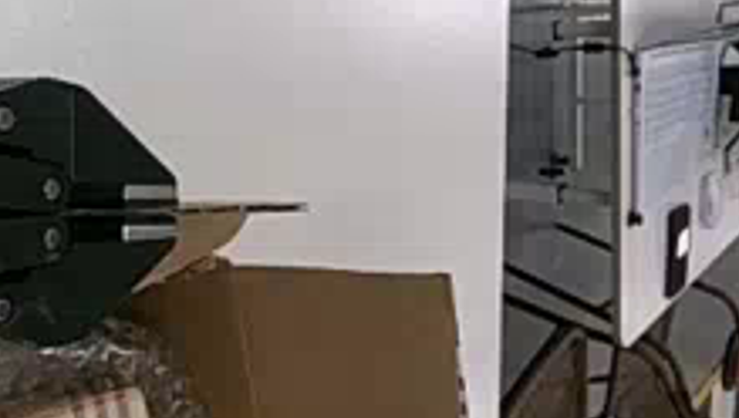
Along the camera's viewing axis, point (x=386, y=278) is 22 cm out.
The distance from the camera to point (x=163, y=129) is 34 cm.
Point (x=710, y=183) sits 127 cm from the camera.
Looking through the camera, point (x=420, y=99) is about 47 cm away.
